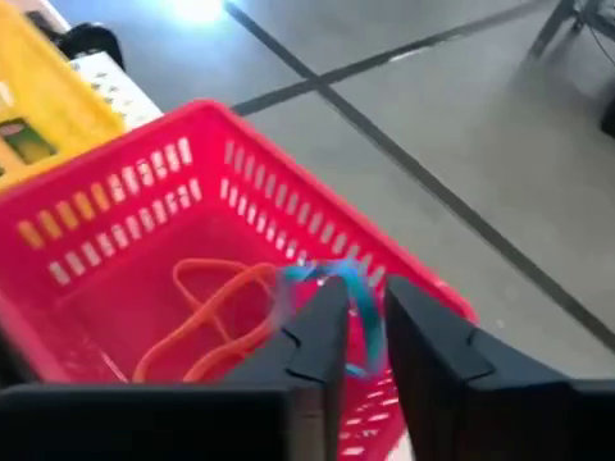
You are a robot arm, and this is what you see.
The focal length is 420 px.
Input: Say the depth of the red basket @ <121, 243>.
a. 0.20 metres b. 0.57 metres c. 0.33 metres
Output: a
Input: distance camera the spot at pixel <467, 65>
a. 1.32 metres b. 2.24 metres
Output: b
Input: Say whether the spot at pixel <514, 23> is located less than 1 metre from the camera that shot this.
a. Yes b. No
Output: b
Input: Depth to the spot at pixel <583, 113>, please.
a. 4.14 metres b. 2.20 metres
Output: b
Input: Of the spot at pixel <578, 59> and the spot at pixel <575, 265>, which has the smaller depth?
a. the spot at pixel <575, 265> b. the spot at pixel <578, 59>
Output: a
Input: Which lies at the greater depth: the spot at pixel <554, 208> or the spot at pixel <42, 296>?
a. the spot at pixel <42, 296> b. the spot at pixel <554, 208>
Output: b
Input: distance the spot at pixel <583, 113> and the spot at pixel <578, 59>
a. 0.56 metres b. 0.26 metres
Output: a
